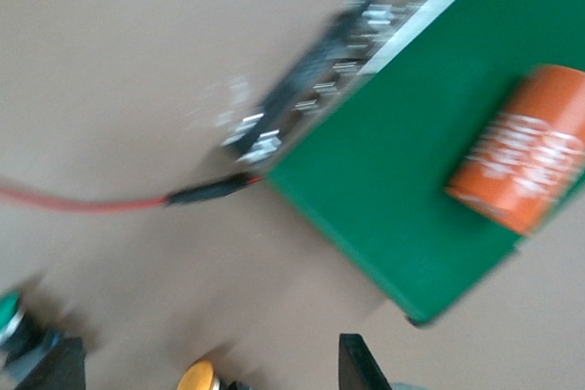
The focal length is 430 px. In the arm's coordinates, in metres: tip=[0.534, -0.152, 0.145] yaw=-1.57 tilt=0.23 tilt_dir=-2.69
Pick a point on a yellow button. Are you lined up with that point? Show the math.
Yellow button: at (194, 389)
Spot straight below the gripper: (204, 206)
Gap right in the image ≈ -0.014 m
Gap up in the image ≈ -0.135 m
Image right, in the arm's axes = (cos(yaw), sin(yaw)) = (cos(-1.57), sin(-1.57)) = (0.001, -1.000)
Image up, in the arm's axes = (-sin(yaw), cos(yaw)) = (1.000, 0.001)
Move = gap right × image right + gap up × image up = -0.014 × (0.001, -1.000) + (-0.135) × (1.000, 0.001) = (-0.135, 0.014) m
Goal = tip + move = (0.534, -0.152) + (-0.135, 0.014) = (0.399, -0.138) m
Length of the move = √((-0.135)² + 0.014²) = 0.136 m
Lined up (within 0.02 m)? 0.136 ≥ 0.02, so no
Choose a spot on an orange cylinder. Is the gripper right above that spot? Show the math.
Orange cylinder: at (531, 153)
Spot straight below the gripper: (204, 206)
Gap right in the image ≈ 0.170 m
Gap up in the image ≈ 0.054 m
Image right, in the arm's axes = (cos(yaw), sin(yaw)) = (cos(-1.57), sin(-1.57)) = (0.001, -1.000)
Image up, in the arm's axes = (-sin(yaw), cos(yaw)) = (1.000, 0.001)
Move = gap right × image right + gap up × image up = 0.170 × (0.001, -1.000) + 0.054 × (1.000, 0.001) = (0.054, -0.170) m
Goal = tip + move = (0.534, -0.152) + (0.054, -0.170) = (0.588, -0.322) m
Length of the move = √(0.054² + (-0.170)²) = 0.178 m
Lined up (within 0.02 m)? 0.178 ≥ 0.02, so no
